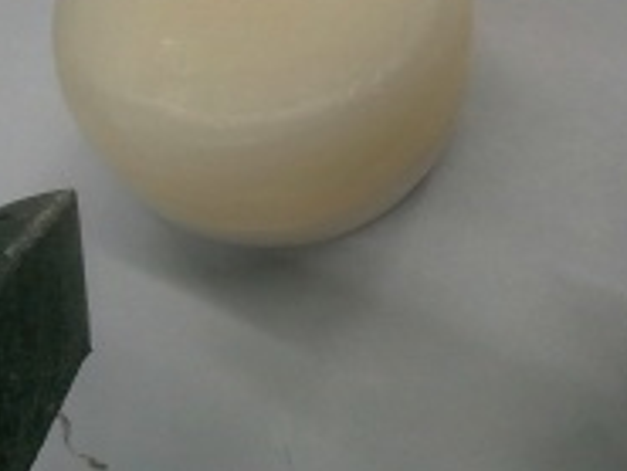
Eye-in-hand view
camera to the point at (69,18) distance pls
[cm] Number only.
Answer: 11.1
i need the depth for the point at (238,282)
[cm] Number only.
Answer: 12.7
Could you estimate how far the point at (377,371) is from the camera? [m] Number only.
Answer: 0.117
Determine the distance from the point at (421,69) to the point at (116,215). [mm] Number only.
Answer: 66
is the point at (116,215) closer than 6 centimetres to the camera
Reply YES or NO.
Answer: NO
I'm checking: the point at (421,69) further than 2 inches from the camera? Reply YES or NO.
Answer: YES
